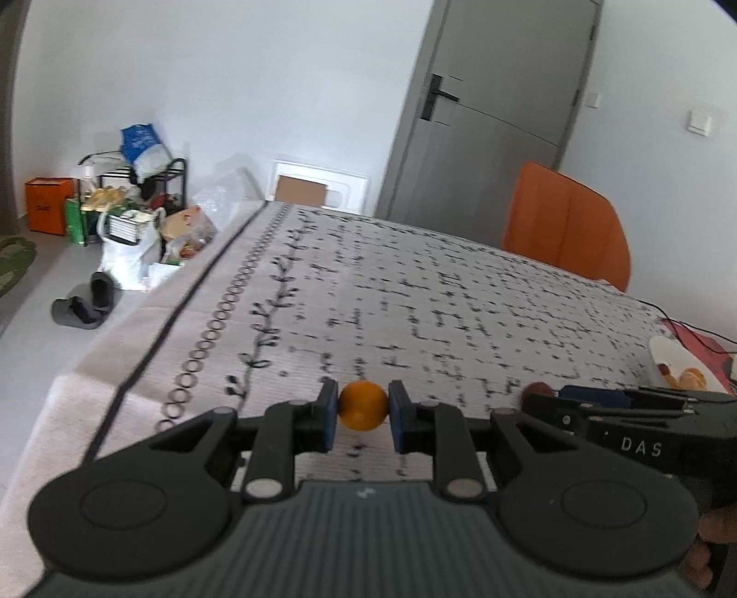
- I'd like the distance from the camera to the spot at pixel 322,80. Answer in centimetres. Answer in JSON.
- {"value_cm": 132.3}
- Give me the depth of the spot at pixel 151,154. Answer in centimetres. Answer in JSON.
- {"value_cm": 130.2}
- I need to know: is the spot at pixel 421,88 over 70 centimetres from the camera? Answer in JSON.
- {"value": true}
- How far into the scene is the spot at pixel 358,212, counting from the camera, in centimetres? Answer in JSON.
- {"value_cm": 165.7}
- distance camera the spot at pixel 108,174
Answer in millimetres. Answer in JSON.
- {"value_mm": 1335}
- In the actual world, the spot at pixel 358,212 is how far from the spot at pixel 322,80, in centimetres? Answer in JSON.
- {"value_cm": 68.5}
